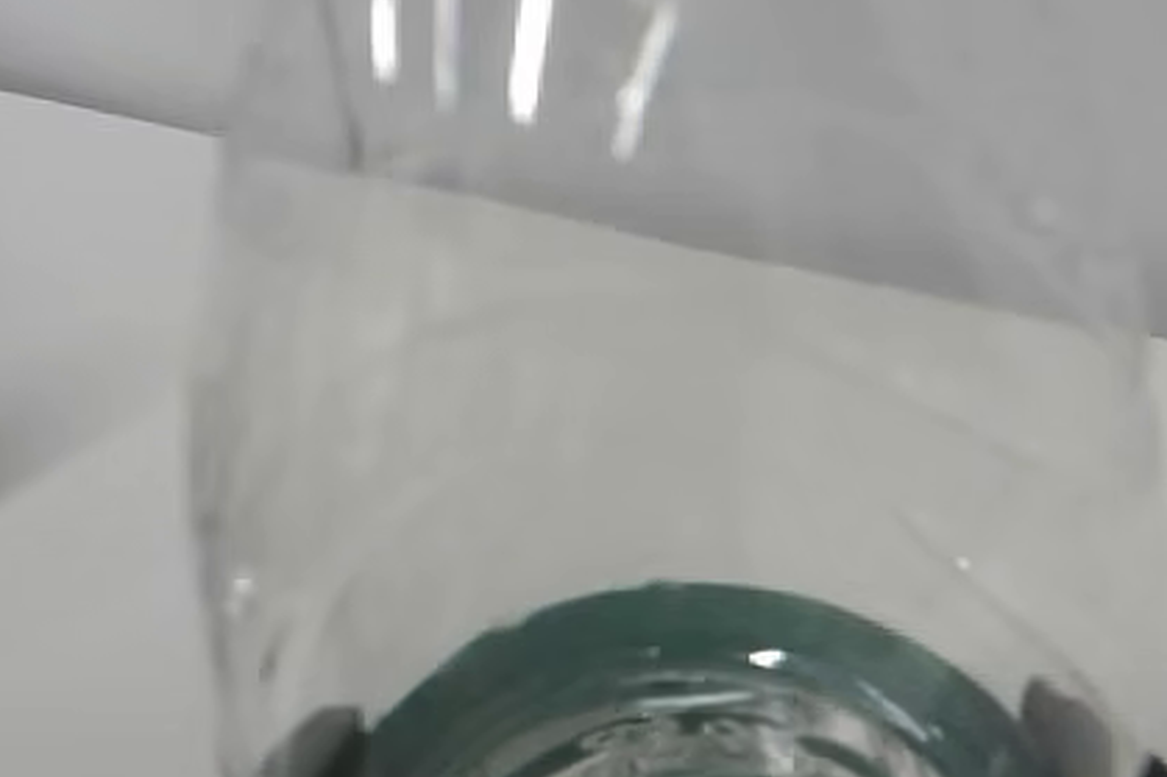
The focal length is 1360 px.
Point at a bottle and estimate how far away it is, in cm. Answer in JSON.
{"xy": [678, 438], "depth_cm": 30.2}
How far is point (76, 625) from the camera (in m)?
0.269
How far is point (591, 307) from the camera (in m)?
0.350
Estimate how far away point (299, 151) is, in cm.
43.4
